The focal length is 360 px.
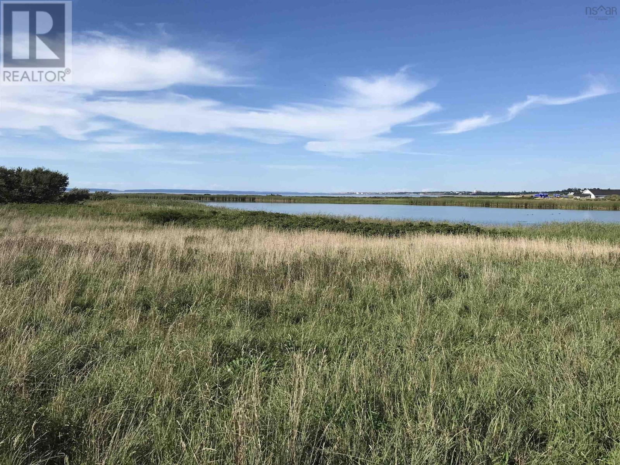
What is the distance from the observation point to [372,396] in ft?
10.4

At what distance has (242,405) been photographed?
2.88 meters

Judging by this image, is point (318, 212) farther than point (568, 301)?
Yes

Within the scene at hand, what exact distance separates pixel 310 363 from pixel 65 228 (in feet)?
58.3

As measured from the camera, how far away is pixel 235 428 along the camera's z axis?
2.70m

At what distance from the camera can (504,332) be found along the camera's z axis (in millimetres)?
4883

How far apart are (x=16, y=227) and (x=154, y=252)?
10879 mm

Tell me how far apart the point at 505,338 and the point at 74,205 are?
33859mm

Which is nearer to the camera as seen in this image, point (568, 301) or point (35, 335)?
point (35, 335)

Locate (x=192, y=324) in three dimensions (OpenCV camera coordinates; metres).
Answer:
(-1.63, 1.28, 4.97)

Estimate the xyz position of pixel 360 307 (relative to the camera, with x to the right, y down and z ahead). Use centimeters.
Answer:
(86, 127, 603)

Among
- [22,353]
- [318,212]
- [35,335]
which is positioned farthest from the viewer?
[318,212]

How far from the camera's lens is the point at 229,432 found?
2.56m

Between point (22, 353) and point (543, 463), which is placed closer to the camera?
point (543, 463)

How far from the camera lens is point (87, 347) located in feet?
13.5

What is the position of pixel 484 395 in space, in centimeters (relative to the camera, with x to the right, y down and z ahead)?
(156, 146, 320)

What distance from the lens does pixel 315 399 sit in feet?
9.99

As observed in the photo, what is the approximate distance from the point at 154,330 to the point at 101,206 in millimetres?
33561

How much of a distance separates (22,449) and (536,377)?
14.4ft

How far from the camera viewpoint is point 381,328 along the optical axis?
4.94 m

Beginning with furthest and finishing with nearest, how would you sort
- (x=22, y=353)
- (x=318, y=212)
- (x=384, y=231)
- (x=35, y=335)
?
(x=318, y=212), (x=384, y=231), (x=35, y=335), (x=22, y=353)

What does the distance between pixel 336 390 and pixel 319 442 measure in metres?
0.51

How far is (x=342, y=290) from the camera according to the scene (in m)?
6.84
